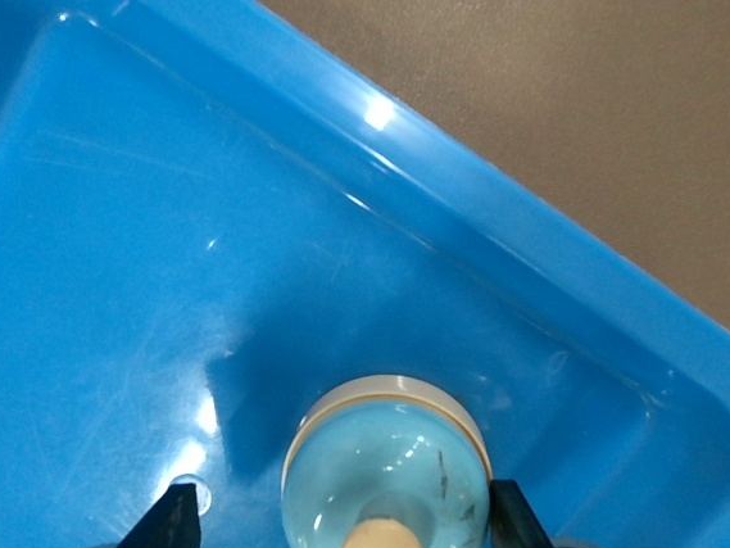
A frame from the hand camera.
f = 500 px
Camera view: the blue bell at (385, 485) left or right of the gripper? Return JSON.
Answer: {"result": "right"}
